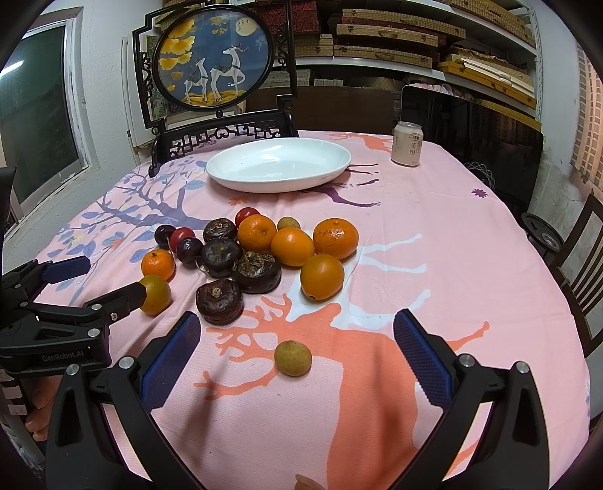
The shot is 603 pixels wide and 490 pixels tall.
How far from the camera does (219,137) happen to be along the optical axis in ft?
1.733

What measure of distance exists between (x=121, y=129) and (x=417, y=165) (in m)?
1.537

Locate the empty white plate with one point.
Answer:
(339,166)

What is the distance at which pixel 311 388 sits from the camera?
132mm

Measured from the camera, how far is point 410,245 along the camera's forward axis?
0.234 metres

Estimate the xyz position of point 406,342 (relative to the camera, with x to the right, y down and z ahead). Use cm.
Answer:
(5.1, 4.5, 9.4)

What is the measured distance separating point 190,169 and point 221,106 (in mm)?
184

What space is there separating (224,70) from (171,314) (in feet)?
1.800

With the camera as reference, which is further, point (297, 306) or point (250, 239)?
point (250, 239)

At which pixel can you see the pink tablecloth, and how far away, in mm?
[452, 264], 206 mm

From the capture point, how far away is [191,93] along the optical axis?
0.433 metres

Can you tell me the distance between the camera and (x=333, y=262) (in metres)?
0.183

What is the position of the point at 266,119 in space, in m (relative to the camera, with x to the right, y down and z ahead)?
(-0.083, -0.326, 0.529)

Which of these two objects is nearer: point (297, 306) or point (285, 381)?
point (285, 381)

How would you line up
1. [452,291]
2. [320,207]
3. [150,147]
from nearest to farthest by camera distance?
[452,291] → [320,207] → [150,147]

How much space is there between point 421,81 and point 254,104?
0.945 meters

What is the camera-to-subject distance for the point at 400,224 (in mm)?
266

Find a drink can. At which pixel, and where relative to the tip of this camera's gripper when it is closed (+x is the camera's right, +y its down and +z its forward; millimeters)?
(406, 149), offset (219, -235, 278)

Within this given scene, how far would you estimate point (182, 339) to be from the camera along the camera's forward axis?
88 millimetres

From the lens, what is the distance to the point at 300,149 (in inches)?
18.32

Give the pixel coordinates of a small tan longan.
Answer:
(293, 357)
